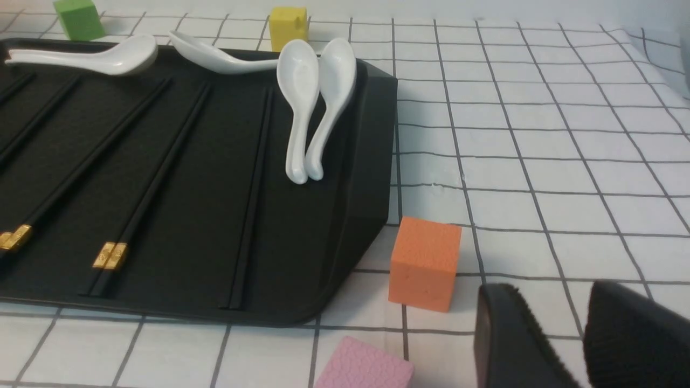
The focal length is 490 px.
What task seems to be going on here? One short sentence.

The robot seems to be sorting or picking up tableware and colored blocks on a table.

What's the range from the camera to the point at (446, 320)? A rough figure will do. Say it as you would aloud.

Twenty-eight centimetres.

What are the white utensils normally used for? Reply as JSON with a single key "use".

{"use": "scooping and eating soup or other food"}

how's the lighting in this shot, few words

Bright and fairly even

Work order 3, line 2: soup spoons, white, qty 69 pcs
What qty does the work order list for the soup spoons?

69 pcs

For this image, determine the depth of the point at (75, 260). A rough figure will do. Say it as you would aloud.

Thirty-two centimetres.

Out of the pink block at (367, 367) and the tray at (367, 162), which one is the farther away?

The tray.

